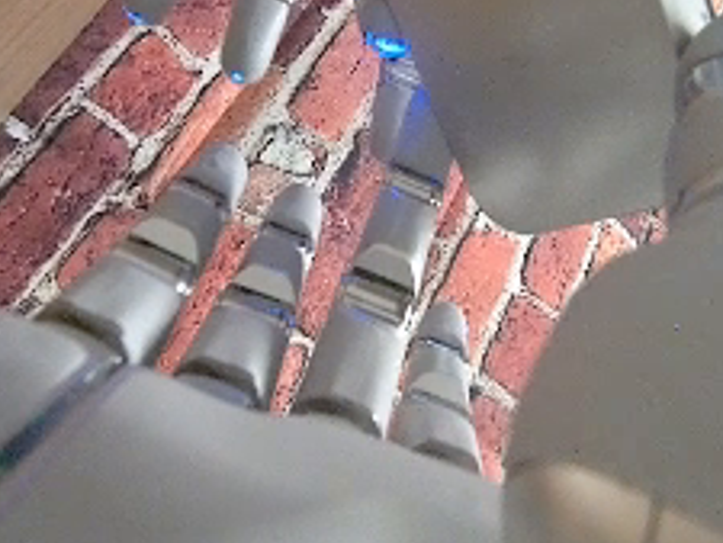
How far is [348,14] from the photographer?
71.8 cm

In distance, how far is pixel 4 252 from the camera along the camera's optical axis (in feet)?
1.742

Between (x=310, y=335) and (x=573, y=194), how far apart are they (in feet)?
1.502

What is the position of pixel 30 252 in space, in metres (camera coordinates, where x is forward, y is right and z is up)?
(0.537, -0.235, 0.013)

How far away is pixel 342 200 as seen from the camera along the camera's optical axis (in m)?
0.632

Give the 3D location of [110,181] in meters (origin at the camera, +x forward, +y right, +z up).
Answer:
(0.575, -0.192, 0.065)

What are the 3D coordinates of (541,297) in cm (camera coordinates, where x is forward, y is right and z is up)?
(68.5, 17.8, -2.3)

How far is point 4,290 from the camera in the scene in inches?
20.55

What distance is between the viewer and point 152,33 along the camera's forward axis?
0.628 meters

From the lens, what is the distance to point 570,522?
5.1 cm

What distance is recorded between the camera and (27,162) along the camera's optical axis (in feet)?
1.826

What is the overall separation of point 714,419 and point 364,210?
1.931 ft

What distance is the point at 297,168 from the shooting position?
0.626 meters

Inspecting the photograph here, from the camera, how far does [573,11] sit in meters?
0.137
